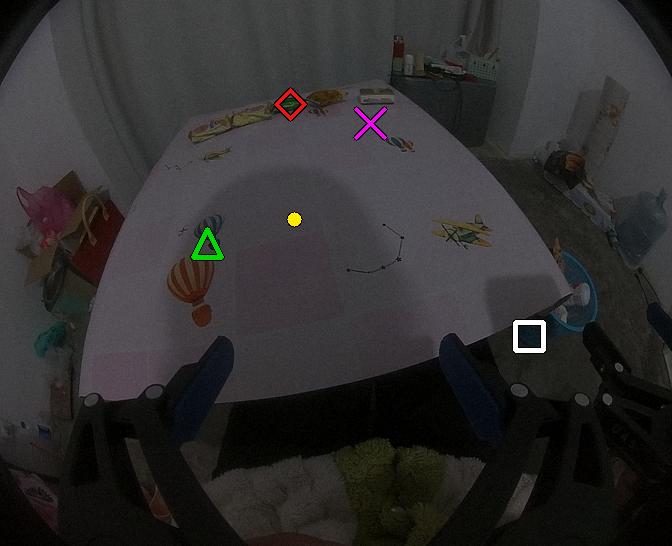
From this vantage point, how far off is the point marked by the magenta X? Its depth is about 39.9 cm.
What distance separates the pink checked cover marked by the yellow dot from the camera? It's 26.6 cm away.
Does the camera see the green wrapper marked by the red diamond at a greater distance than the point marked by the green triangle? yes
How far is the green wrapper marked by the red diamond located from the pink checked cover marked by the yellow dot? roughly 34.9 cm
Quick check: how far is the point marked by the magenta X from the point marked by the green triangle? Estimated: 33.3 cm.
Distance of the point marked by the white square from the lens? About 55.6 cm from the camera.
